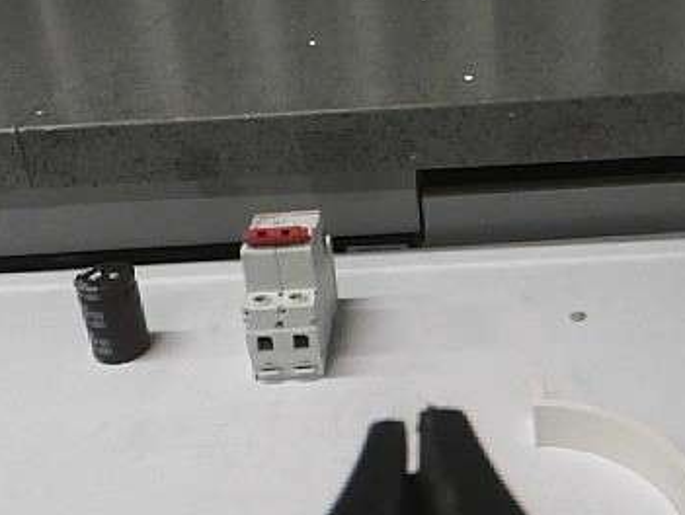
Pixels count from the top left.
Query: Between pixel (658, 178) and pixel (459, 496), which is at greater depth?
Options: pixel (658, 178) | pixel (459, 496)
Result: pixel (658, 178)
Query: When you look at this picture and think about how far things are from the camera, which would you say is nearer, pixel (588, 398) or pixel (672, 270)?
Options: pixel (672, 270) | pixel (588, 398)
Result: pixel (588, 398)
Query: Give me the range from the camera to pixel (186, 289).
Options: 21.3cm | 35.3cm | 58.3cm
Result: 58.3cm
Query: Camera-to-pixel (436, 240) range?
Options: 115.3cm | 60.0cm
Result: 60.0cm
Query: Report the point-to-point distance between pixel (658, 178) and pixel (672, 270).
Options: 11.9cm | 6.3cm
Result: 6.3cm
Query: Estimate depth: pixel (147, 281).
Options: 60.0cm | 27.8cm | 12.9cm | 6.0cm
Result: 60.0cm
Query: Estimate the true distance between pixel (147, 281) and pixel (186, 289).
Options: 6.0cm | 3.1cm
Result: 3.1cm
